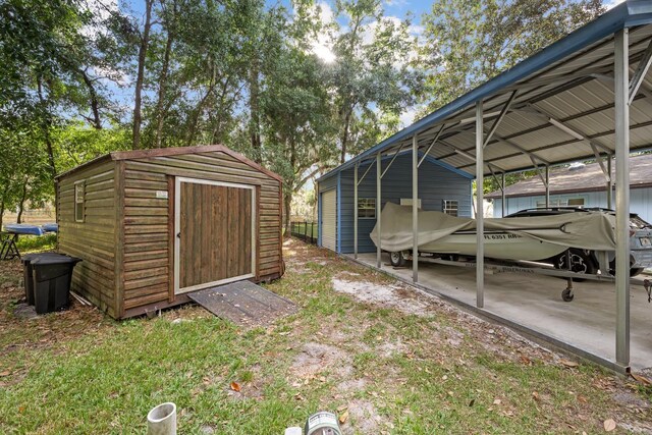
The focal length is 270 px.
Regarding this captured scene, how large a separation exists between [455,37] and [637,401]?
17.5m

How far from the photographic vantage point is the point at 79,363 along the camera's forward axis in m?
2.76

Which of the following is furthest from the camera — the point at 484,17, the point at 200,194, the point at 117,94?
the point at 484,17

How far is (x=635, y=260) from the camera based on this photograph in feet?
13.9

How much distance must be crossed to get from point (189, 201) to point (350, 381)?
367 cm

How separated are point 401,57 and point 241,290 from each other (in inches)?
628

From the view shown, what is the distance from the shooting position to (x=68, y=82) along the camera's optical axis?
9539 mm

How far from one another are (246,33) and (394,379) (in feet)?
36.0

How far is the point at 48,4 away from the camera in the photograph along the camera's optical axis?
21.7ft

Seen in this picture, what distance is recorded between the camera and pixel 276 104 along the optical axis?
41.9 feet

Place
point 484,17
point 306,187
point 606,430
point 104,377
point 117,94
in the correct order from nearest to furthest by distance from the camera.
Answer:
point 606,430 < point 104,377 < point 117,94 < point 484,17 < point 306,187

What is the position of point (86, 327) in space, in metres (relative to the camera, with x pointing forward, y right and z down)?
(3.68, -3.22, 1.48)

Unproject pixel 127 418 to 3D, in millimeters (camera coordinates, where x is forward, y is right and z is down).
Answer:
(2031, -1467, 1486)

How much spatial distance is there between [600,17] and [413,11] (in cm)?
1647

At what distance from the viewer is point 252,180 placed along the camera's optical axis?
5.56 m

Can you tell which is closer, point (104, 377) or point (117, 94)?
point (104, 377)

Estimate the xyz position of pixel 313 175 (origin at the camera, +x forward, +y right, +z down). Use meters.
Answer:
(20.47, -0.95, -3.12)

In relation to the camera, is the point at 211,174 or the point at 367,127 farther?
the point at 367,127

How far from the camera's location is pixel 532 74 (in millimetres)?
3531

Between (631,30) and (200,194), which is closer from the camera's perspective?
(631,30)

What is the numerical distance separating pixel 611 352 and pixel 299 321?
11.5 feet

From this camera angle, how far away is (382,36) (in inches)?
610

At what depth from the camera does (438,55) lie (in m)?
15.8
